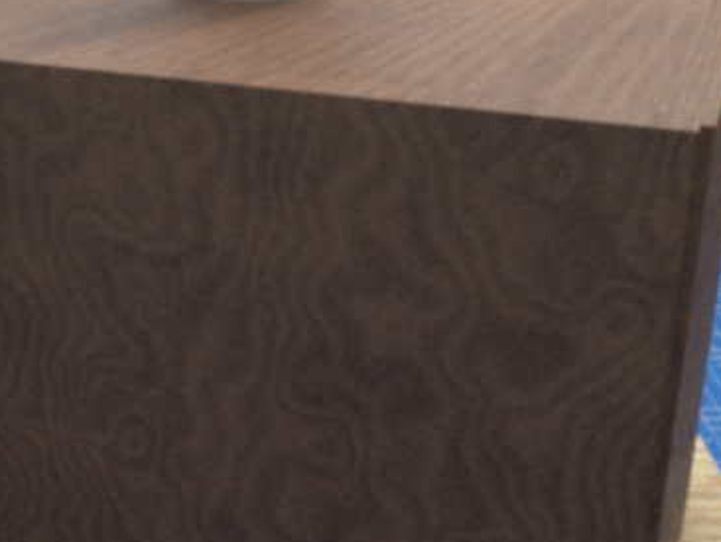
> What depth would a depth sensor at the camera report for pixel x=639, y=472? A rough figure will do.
0.30 m
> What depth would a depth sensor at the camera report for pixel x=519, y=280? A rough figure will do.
0.29 m
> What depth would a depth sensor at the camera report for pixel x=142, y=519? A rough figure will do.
0.37 m
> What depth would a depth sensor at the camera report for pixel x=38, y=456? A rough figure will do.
0.37 m
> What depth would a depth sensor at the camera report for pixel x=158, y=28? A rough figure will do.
0.38 m
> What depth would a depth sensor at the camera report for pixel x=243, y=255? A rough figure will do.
0.32 m
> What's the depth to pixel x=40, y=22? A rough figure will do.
0.38 m
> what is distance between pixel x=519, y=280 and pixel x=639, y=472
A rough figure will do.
0.06 m
